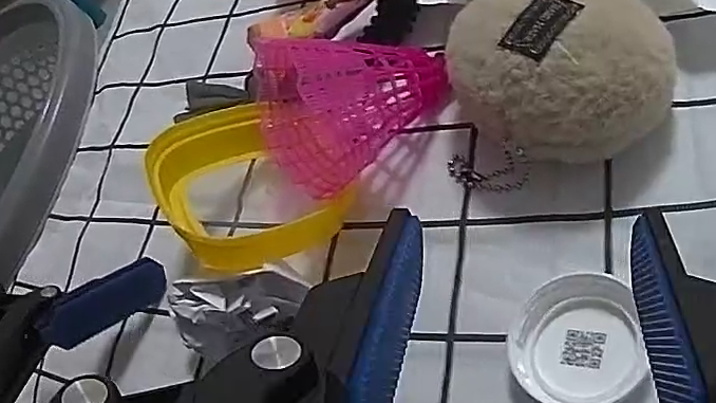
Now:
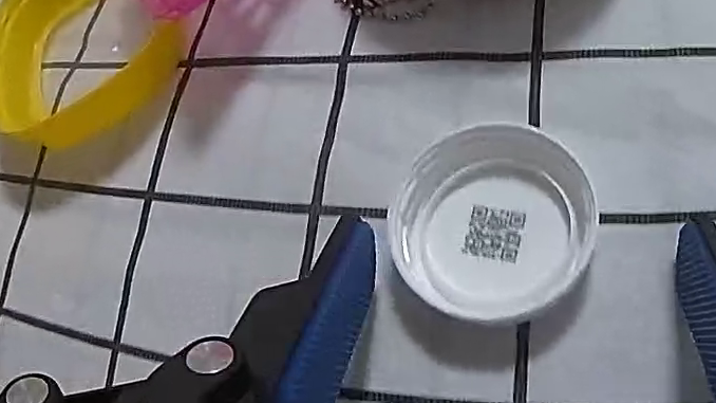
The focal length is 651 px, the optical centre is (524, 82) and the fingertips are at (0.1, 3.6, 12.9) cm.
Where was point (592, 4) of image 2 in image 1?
[647, 170]
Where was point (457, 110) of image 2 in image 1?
[551, 260]
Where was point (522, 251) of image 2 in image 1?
[604, 360]
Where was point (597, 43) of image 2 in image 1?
[651, 202]
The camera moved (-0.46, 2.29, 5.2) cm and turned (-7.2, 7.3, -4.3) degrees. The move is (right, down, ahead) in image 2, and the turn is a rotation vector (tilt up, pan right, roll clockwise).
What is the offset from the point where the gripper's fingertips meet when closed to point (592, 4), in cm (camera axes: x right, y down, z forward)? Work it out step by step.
Match in image 1: (647, 170)
Lens distortion: small
Corrected for the turn = (647, 170) rotated by (7.2, -7.3, 4.3) degrees = (558, 93)
Parallax in y = 93 - 4 = 89 px
Pixels from centre = 93 - 82 = 11 px
Depth = (focal length * move down - pixels from centre * move ahead) / parallax = (651 * 2.29 - 11 * 5.2) / 89 = (1490.79 - 57.2) / 89 = 1433.59 / 89 = 16.1 cm
Right of the camera = (x - centre x) * depth / focal length = (592 - 524) * 16.1 / 651 = 1.7 cm
Down from the camera = (y - centre y) * depth / focal length = (4 - 82) * 16.1 / 651 = -1.9 cm
From the fingertips = (right, down, depth) - fingertips = (1.7, -1.9, 16.1) - (0.1, 3.6, 12.9) = (1.6, -5.5, 3.2) cm
Between the fingers? no
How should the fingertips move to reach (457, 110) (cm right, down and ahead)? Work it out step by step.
Match in image 1: (551, 260)
Lens distortion: too large to triangulate
Depth ≈ 14.6 cm
Right of the camera = (x - centre x) * depth / focal length = (457 - 524) * 14.6 / 651 = -1.5 cm
Down from the camera = (y - centre y) * depth / focal length = (110 - 82) * 14.6 / 651 = 0.6 cm
From the fingertips = (right, down, depth) - fingertips = (-1.5, 0.6, 14.6) - (0.1, 3.6, 12.9) = (-1.6, -3.0, 1.7) cm
Between the fingers? no
